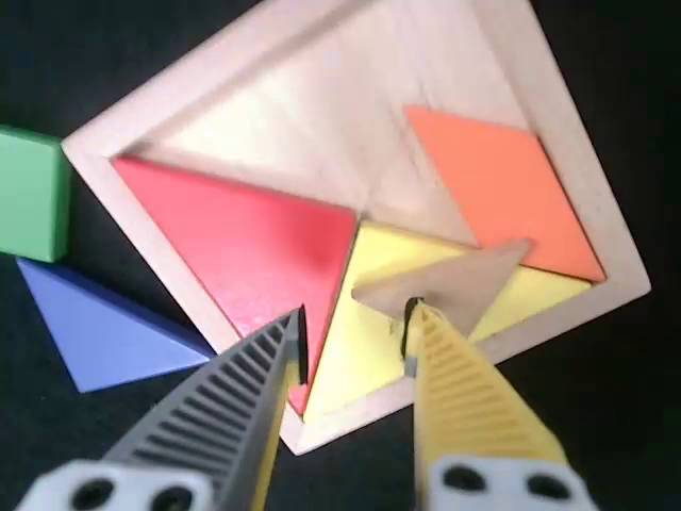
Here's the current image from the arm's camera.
sensor-to-square wooden tray at (x=320, y=118) distance (centimeters):
13.3
point-to-point distance the square wooden tray at (x=320, y=118)–the small tan triangle at (x=458, y=281) (centimeters):
6.0
3D dist the red triangle at (x=250, y=245) to the yellow triangle at (x=367, y=341) (centimeters):
4.6
measured depth of the orange parallelogram at (x=500, y=186) (centimeters):
13.6
the dark blue triangle at (x=101, y=325) depth (centimeters):
14.3
camera depth of the yellow triangle at (x=367, y=341) (centimeters):
14.8
